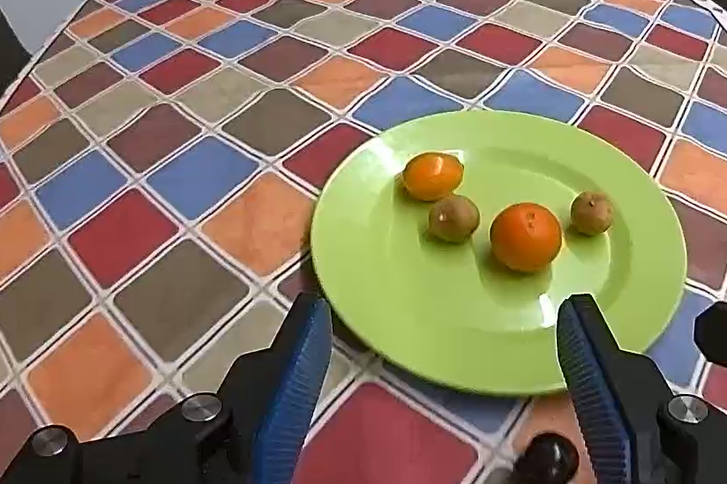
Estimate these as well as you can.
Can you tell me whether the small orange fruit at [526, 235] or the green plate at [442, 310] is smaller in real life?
The small orange fruit
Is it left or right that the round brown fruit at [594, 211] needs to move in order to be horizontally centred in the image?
Left
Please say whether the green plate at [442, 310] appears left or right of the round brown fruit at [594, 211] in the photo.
Left
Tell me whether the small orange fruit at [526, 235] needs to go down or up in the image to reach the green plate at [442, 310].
Down
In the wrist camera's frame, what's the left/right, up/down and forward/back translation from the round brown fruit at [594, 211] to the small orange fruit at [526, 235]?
Left by 4.4 cm; down by 1.1 cm; back by 2.3 cm
